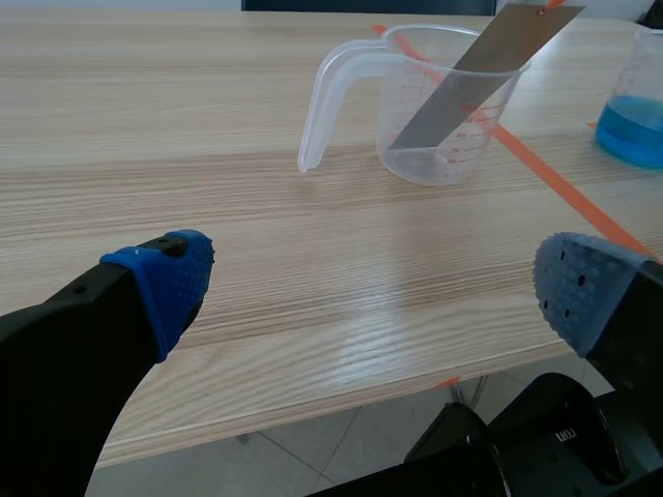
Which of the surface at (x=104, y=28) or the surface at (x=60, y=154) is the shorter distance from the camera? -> surface at (x=60, y=154)
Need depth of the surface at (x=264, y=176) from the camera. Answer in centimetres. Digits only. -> 29.0
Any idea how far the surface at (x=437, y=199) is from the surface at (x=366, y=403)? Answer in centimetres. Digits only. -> 16.1
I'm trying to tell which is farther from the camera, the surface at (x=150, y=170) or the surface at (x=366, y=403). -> surface at (x=150, y=170)
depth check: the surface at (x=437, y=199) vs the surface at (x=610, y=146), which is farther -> surface at (x=610, y=146)
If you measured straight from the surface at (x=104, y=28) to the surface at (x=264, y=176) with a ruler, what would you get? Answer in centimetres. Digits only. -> 37.2
